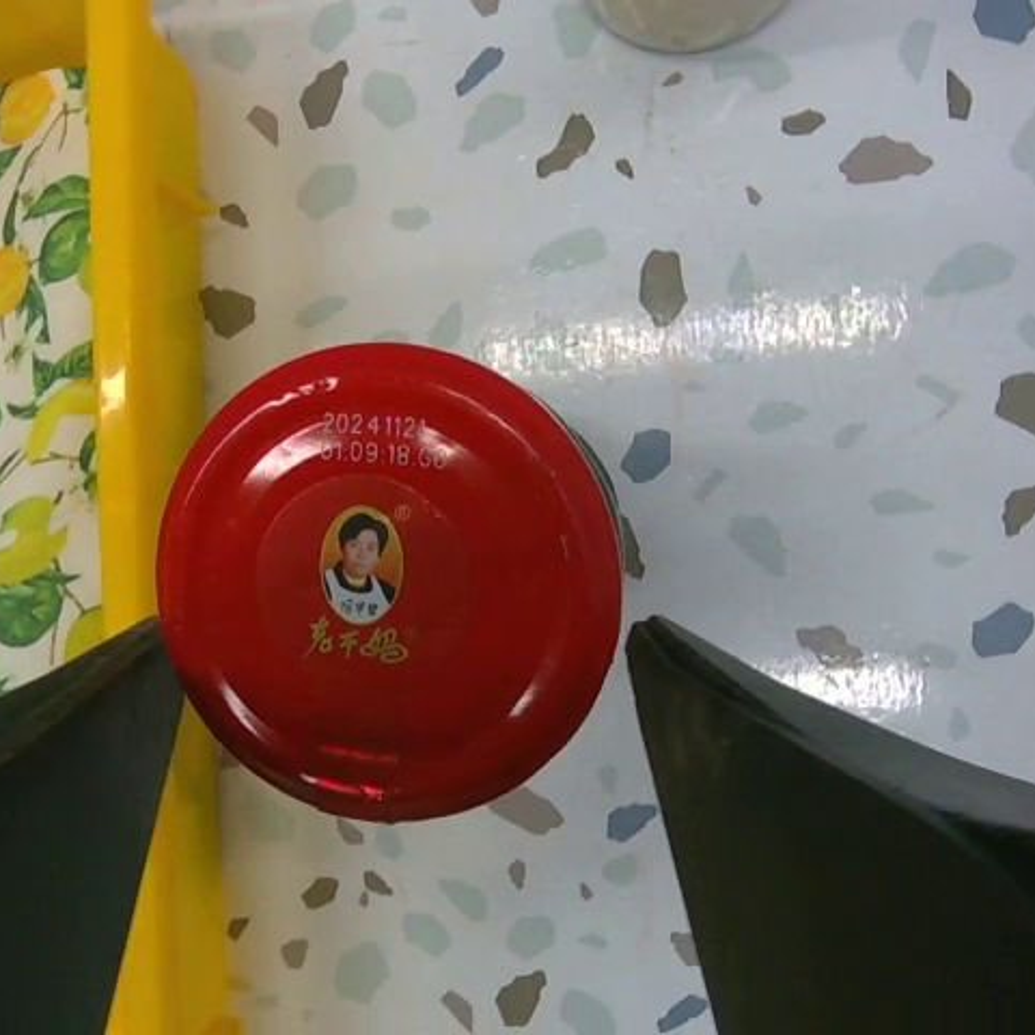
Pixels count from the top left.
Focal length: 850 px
Do you know how wide the red-lidded jar is? Round it. -> 6 cm
